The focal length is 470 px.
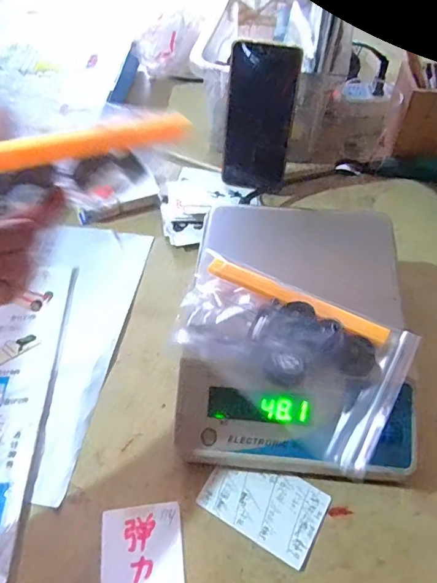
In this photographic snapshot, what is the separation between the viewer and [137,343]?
1.494 feet

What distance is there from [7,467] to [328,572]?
0.860ft

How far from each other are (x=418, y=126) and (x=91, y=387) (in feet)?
1.602

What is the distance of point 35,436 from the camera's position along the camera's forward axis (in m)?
0.398

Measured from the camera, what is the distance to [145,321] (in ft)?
1.547

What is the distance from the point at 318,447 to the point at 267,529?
0.241 ft

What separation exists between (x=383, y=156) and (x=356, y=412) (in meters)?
0.397

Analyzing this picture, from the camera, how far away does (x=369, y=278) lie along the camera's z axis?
0.423 meters

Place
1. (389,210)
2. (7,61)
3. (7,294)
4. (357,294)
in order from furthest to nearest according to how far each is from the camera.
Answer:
(7,61) → (389,210) → (357,294) → (7,294)

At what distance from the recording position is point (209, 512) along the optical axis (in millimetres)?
361

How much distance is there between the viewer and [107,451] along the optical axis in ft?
1.285

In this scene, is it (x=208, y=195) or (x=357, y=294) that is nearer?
(x=357, y=294)

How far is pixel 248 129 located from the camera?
55.2cm

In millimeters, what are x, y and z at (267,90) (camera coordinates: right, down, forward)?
(55, -225, 525)

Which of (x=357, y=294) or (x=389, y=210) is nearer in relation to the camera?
(x=357, y=294)

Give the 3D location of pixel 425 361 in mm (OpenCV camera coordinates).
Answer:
(194, 66, 438)

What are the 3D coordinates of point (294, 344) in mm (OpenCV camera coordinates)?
(55, 39, 340)

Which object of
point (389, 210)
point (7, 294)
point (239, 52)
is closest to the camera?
point (7, 294)

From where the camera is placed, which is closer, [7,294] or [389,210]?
[7,294]

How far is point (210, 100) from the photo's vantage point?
0.597 m

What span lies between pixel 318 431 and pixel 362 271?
6.07 inches

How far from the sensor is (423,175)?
2.043 feet

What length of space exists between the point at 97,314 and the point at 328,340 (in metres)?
0.244
